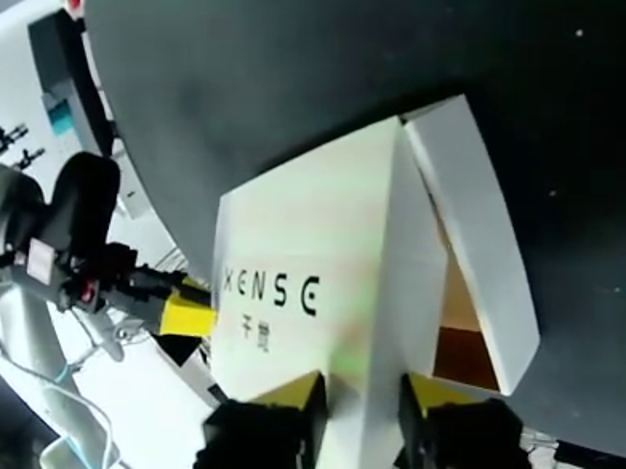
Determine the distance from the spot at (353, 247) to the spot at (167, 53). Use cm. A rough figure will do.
30 cm
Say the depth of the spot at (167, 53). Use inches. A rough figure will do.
11 in
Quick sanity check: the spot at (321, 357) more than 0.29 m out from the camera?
nope
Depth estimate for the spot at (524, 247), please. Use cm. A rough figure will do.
13 cm
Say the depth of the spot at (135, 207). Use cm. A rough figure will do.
253 cm
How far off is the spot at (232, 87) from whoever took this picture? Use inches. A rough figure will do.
9 in
